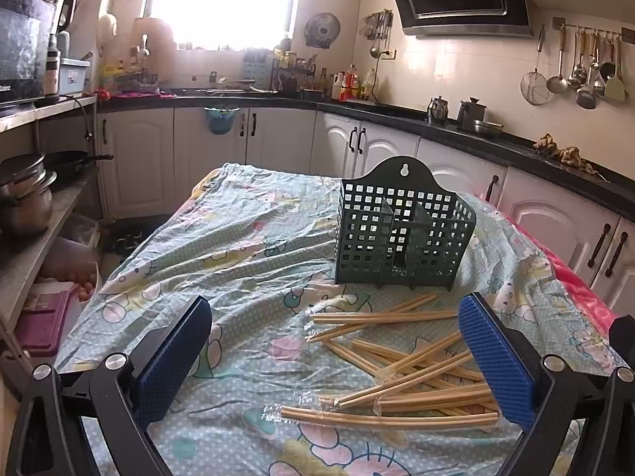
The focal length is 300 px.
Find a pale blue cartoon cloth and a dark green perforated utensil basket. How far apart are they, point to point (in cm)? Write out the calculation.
Pale blue cartoon cloth: at (242, 259), depth ≈ 41.5 cm
Dark green perforated utensil basket: at (404, 235), depth ≈ 37.8 cm
Difference in the image plane ≈ 22.2 cm
Depth difference = 41.5 - 37.8 = 3.7 cm
Straight-line distance = √(difference in the image plane² + depth difference²) = √(22.2² + 3.7²) = 22.5 cm
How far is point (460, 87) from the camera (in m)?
1.47
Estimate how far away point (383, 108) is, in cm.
136.0
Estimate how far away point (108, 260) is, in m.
1.15
